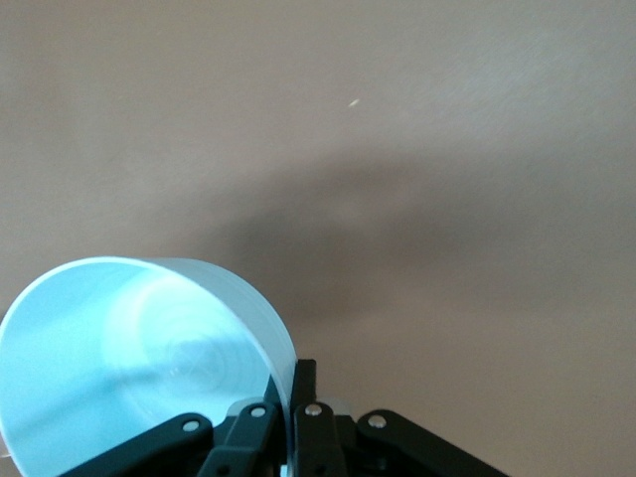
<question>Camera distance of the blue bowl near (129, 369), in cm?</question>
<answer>approximately 18.5 cm</answer>
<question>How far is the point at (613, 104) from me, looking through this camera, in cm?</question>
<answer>approximately 25.1 cm</answer>
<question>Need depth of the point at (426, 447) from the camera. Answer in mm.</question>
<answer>approximately 97 mm</answer>
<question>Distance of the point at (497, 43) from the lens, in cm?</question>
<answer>approximately 25.8 cm</answer>
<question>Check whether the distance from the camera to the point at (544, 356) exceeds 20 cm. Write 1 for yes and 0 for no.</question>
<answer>1</answer>
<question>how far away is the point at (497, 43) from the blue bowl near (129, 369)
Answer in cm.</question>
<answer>approximately 29.8 cm</answer>
